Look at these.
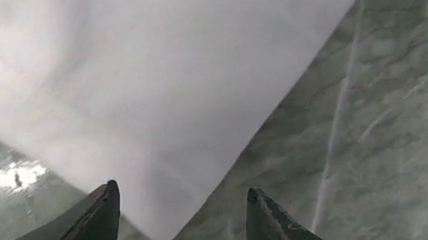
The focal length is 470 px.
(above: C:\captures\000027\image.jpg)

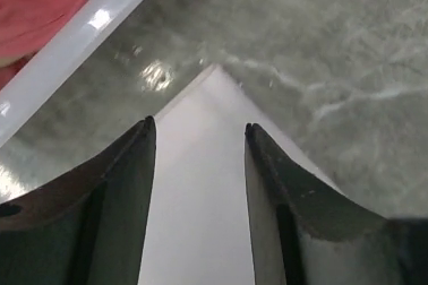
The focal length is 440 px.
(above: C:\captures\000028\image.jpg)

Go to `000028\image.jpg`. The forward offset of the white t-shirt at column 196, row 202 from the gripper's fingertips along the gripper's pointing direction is 2.9 centimeters.
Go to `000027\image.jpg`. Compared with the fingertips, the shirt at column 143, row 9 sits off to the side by 1.6 centimeters left.
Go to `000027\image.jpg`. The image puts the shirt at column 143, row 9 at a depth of 16.9 centimeters.
